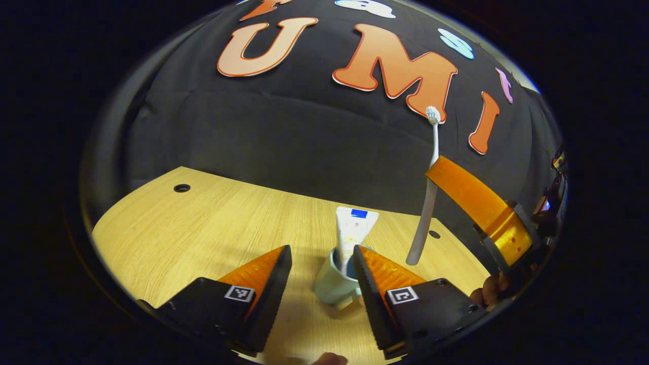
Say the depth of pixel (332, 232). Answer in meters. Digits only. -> 0.440
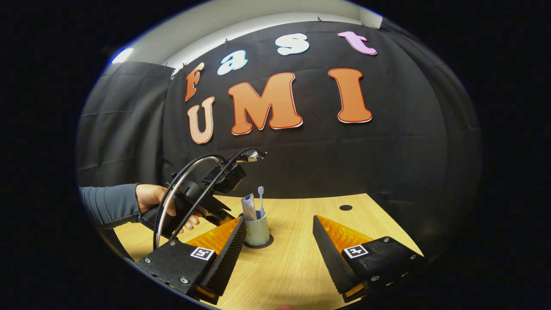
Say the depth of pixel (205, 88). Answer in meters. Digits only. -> 0.685
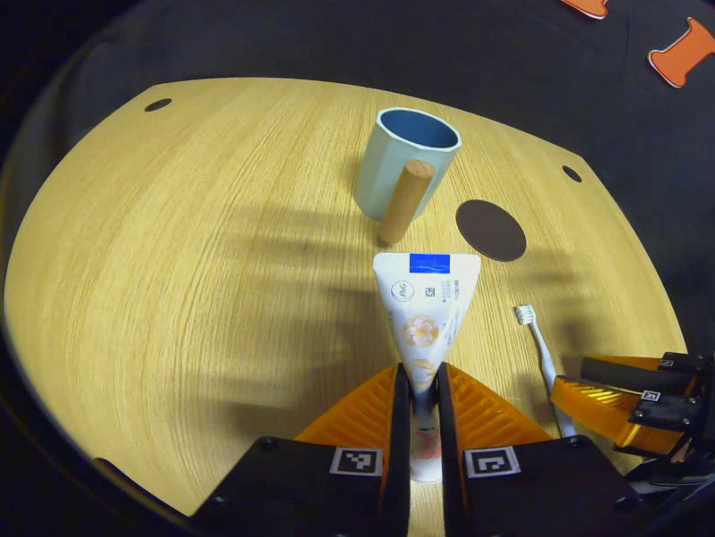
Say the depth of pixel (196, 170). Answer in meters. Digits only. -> 0.291
